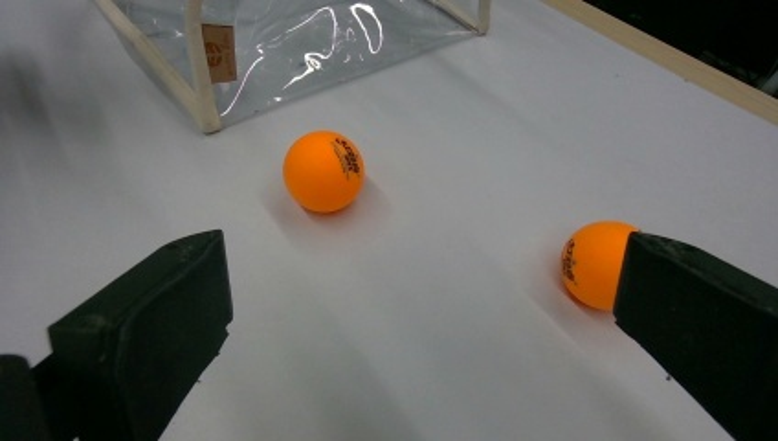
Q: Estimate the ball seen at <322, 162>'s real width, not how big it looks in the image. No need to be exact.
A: roughly 0.04 meters
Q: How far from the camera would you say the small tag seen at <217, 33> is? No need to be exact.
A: roughly 0.22 meters
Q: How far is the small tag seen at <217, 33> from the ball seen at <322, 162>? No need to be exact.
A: roughly 0.11 meters
